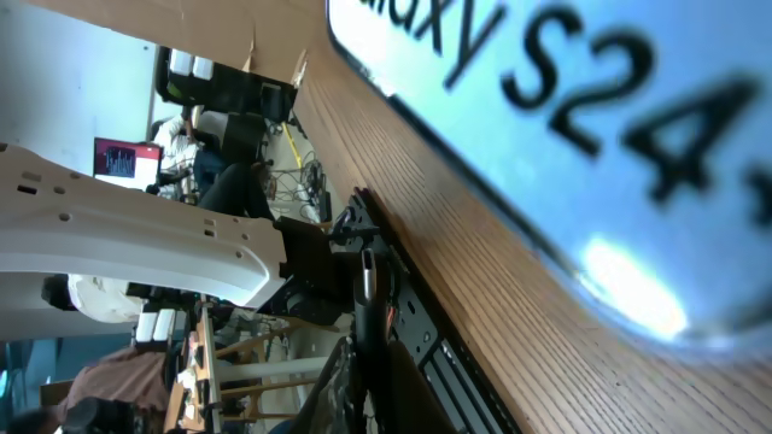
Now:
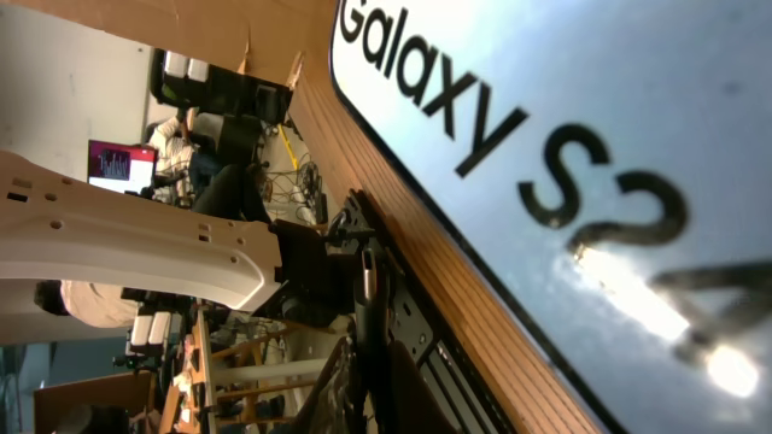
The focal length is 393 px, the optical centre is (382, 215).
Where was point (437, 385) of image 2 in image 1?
[441, 383]
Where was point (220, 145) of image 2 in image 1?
[224, 143]
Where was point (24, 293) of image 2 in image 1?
[32, 288]
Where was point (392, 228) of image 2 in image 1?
[397, 227]
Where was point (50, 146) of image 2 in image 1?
[56, 143]
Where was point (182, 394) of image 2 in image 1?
[187, 391]
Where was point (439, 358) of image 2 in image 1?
[444, 357]
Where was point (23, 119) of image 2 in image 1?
[30, 117]
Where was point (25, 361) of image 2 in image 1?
[32, 355]
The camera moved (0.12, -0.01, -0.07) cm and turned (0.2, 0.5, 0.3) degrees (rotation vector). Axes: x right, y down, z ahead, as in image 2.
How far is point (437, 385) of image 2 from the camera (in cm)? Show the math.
In image 1: (441, 383)
Lens distortion: small
Corrected for the turn = (441, 383) rotated by (-0.2, -0.5, -0.3) degrees = (438, 384)
Parallax in x = 438 - 437 = 1 px, too small to triangulate
Depth by eye ≈ 37.1 cm
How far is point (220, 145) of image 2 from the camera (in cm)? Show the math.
In image 1: (224, 143)
Lens distortion: small
Corrected for the turn = (224, 143) rotated by (-0.2, -0.5, -0.3) degrees = (220, 145)
Parallax in x = 220 - 220 = 0 px, too small to triangulate
Depth by eye ≈ 391.5 cm
